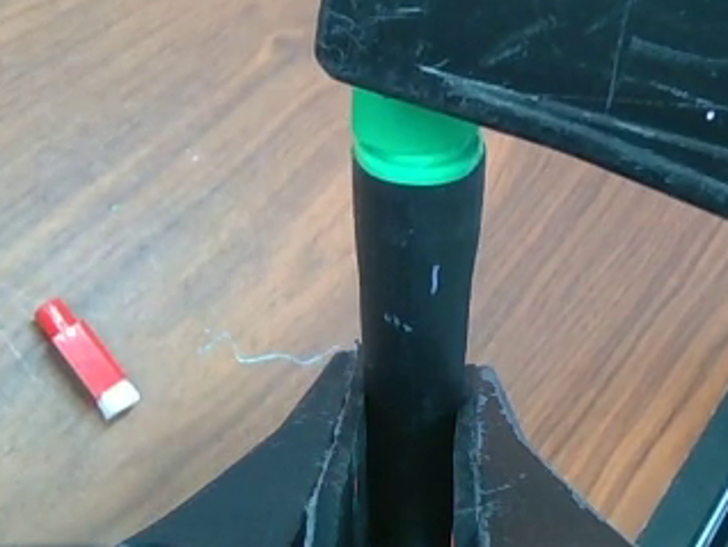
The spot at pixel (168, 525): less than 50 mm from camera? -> No.
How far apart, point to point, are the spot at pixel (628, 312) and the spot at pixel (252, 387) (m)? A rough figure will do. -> 0.18 m.
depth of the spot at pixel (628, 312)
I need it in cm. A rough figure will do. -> 41 cm.
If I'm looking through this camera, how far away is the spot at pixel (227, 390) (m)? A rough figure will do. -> 0.32 m.
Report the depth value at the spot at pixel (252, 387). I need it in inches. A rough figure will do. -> 13 in.
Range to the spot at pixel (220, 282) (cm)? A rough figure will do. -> 33 cm.
